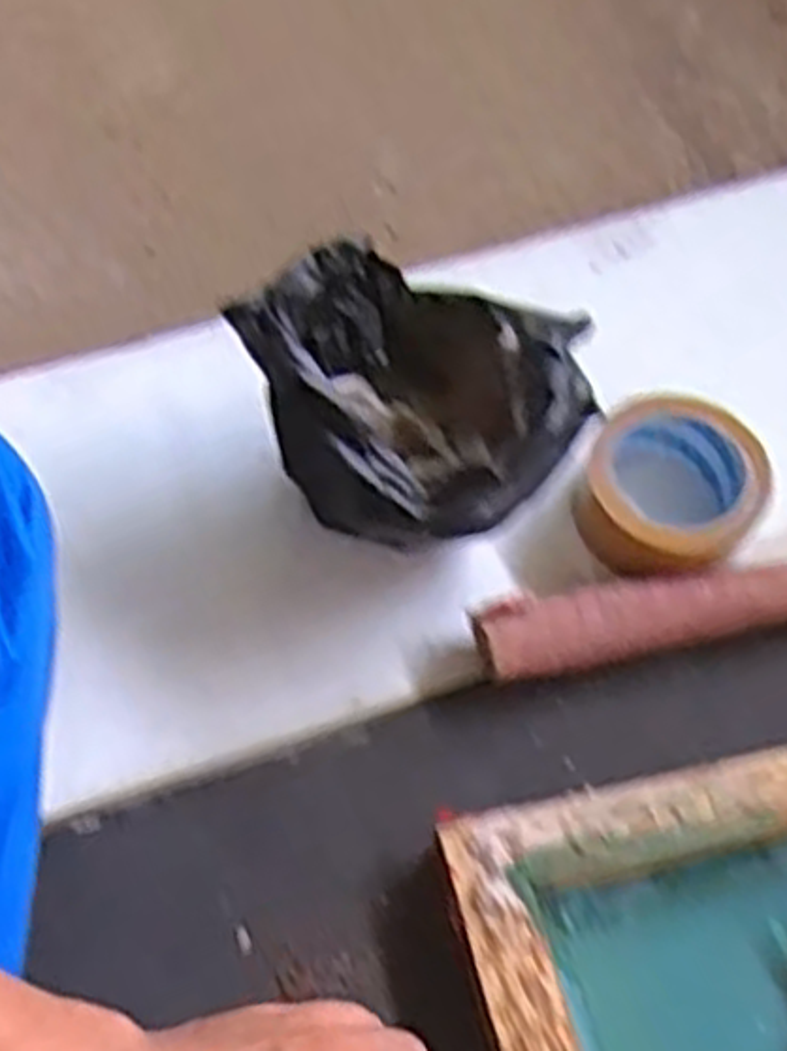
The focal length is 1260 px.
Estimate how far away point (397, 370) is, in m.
0.606
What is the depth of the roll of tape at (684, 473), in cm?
70.3
